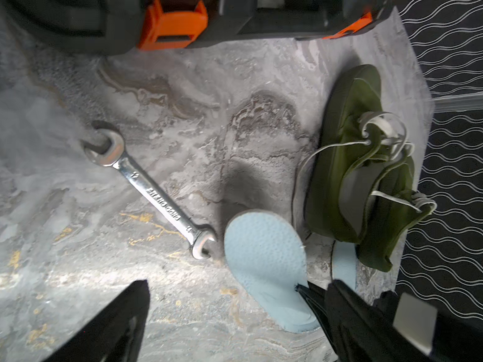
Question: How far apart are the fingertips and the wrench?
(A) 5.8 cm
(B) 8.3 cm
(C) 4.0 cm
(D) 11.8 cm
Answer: (D)

